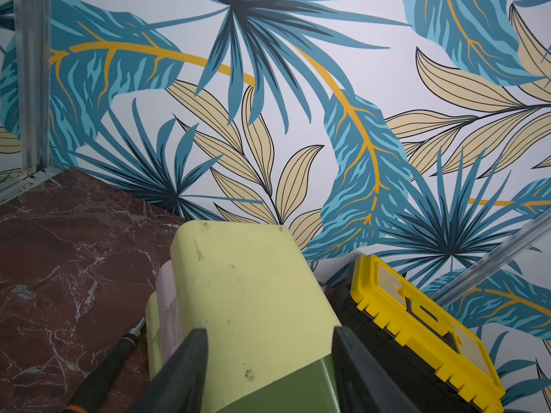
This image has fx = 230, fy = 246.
Checking: how far is the spot at 220,140 from my camera right now?
Options: 116.3 cm | 53.1 cm
Answer:
53.1 cm
Compute the depth of the spot at 1,43 in camera coordinates.
Options: 37.9 cm | 65.6 cm | 113.4 cm
Answer:
37.9 cm
is the spot at 406,237 more distant from the lens than the spot at 155,249
Options: Yes | No
Answer:
Yes
how about the spot at 455,114, is it farther than 120 cm from the camera
Options: Yes | No
Answer:
No
What depth would a depth sensor at the camera report for the spot at 31,136?
Options: 167.2 cm | 310.3 cm | 48.6 cm | 90.1 cm
Answer:
48.6 cm
How far back from the lens is the spot at 31,124?
Options: 47.2 cm | 25.5 cm
Answer:
47.2 cm
What's the length of the vector from the spot at 31,136 to the spot at 406,237?
Options: 96.0 cm | 44.8 cm
Answer:
96.0 cm
